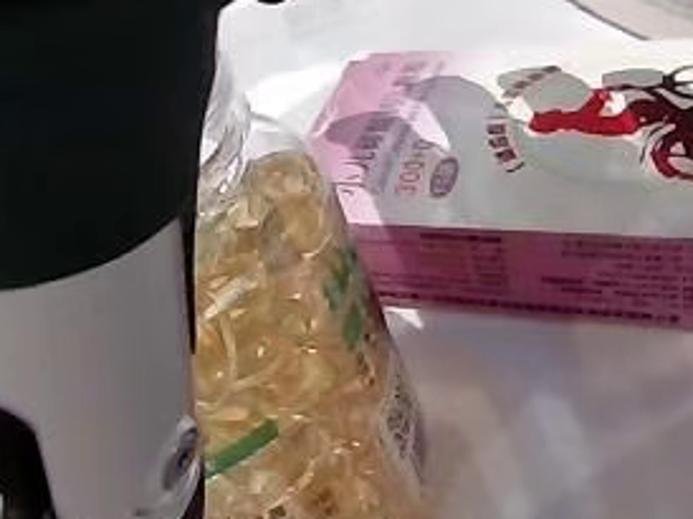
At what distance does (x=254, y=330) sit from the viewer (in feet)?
0.374

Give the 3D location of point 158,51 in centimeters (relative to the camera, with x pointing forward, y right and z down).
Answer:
(5.4, -1.3, -1.4)

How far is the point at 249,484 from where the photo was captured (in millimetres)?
122

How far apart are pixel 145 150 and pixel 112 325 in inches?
0.62

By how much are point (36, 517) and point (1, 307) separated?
0.069ft

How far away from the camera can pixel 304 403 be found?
12.1cm

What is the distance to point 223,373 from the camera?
0.114m

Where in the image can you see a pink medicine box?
(562, 181)

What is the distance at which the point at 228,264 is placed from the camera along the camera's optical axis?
0.363 ft

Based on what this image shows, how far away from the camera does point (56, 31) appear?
4.9 cm

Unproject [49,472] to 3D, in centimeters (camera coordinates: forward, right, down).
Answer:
(7.1, -2.4, 1.7)

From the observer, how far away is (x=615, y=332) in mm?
163

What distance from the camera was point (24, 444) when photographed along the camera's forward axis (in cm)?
6.9
